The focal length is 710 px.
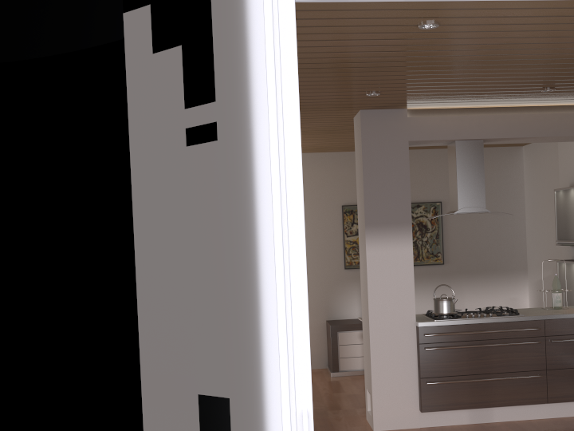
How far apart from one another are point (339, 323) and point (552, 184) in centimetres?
299

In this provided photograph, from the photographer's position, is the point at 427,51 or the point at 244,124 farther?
the point at 427,51

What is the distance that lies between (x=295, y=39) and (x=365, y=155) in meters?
3.51

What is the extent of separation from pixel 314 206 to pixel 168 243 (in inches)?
255

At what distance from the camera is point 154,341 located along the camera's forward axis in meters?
2.39

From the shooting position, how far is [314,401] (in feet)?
23.1

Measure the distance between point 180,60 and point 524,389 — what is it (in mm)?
4610

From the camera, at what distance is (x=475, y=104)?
231 inches

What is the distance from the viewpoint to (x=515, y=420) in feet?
19.4

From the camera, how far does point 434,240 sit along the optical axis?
29.1 feet

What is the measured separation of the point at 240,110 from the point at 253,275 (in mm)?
560

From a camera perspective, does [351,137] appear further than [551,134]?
Yes

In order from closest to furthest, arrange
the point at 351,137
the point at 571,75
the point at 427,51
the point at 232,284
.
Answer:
1. the point at 232,284
2. the point at 427,51
3. the point at 571,75
4. the point at 351,137

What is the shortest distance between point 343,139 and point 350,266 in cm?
185

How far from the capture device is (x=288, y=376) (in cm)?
241

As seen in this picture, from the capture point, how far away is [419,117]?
595 cm

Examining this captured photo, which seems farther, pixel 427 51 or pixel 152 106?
pixel 427 51

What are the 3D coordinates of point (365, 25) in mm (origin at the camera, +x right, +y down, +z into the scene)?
(392, -942, 3553)

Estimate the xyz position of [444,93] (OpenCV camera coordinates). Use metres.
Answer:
(1.19, -0.92, 5.35)

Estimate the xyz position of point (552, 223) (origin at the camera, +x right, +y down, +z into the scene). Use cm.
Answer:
(311, 9, 814)

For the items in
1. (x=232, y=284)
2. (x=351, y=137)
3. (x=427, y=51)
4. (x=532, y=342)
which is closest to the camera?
(x=232, y=284)

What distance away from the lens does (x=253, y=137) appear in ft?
7.95

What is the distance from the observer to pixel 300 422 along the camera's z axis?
7.97 feet
